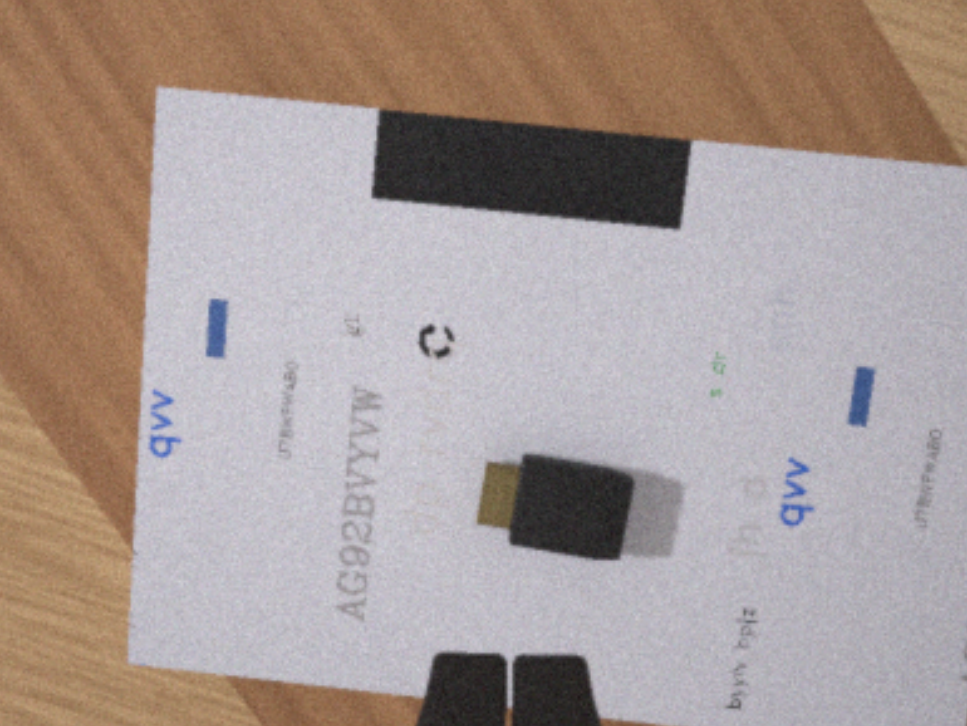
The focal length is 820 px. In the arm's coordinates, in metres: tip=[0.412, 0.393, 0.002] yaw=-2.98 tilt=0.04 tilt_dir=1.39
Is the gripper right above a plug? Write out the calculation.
Plug: pixel (558, 506)
Spot straight below the gripper: (517, 485)
Error right in the image ≈ 0.011 m
Error up in the image ≈ -0.004 m
Image right, in the arm's axes = (cos(yaw), sin(yaw)) = (cos(-2.98), sin(-2.98)) = (-0.987, -0.161)
Image up, in the arm's axes = (-sin(yaw), cos(yaw)) = (0.161, -0.987)
Move = error right × image right + error up × image up = 0.011 × (-0.987, -0.161) + (-0.004) × (0.161, -0.987) = (-0.012, 0.002) m
New position = tip + move = (0.412, 0.393) + (-0.012, 0.002) = (0.400, 0.395) m
Length of the move = √((-0.012)² + 0.002²) = 0.012 m
Lined up (within 0.02 m)? 0.012 < 0.02, so yes
